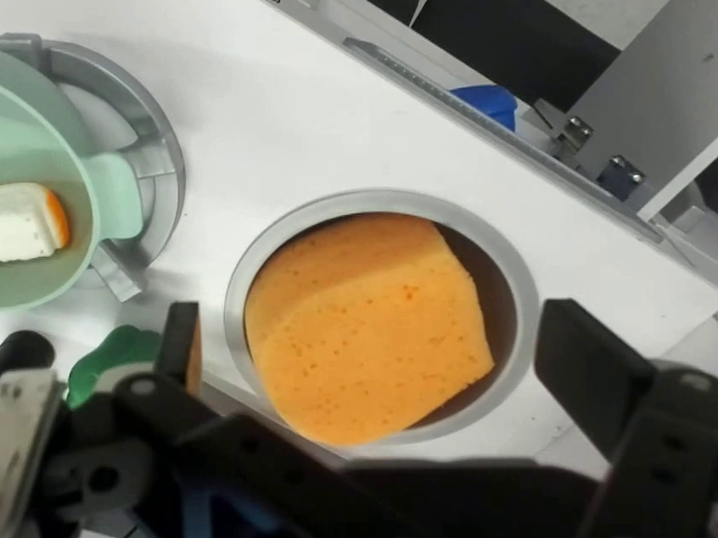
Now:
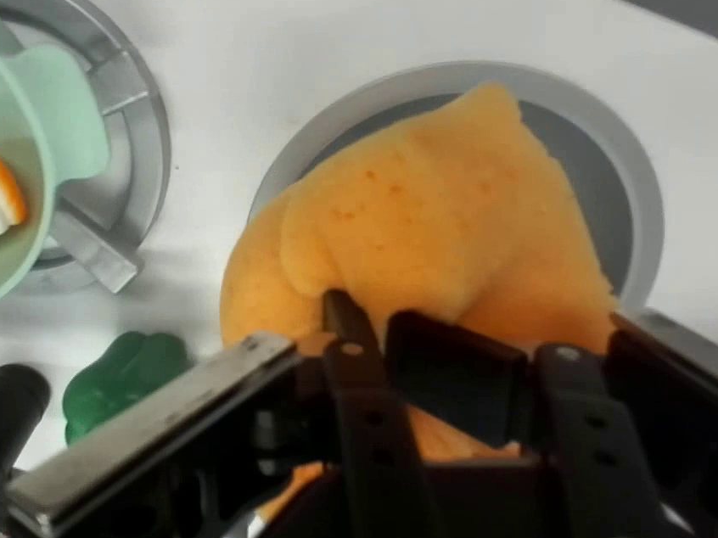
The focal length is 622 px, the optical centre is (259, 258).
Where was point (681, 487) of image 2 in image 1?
on the gripper
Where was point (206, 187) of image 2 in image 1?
[206, 234]
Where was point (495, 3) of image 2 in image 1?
[442, 156]
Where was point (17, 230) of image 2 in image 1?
[60, 252]
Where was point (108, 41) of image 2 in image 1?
[152, 122]
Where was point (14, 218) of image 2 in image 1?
[60, 243]
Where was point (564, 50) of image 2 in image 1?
[486, 197]
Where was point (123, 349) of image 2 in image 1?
[121, 339]
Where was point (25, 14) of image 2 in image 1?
[93, 92]
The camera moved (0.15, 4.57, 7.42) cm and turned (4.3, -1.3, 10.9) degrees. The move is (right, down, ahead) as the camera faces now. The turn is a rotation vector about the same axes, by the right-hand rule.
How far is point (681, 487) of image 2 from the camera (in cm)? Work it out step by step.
In image 1: it moves with the camera, so can't triangulate
Estimated depth ≈ 10.3 cm
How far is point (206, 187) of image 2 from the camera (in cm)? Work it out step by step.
In image 1: (206, 234)
Lens distortion: small
Without the rotation = (206, 234) rotated by (-4.3, 1.3, -10.9) degrees = (221, 290)
Parallax in y = 290 - 187 = 103 px
Pixels from centre = 290 - 258 = 32 px
Depth = (focal length · move down - pixels from centre · move ahead) / parallax = (622 · 4.57 - 32 · 7.42) / 103 = (2842.54 - 237.44) / 103 = 2605.1 / 103 = 25.3 cm
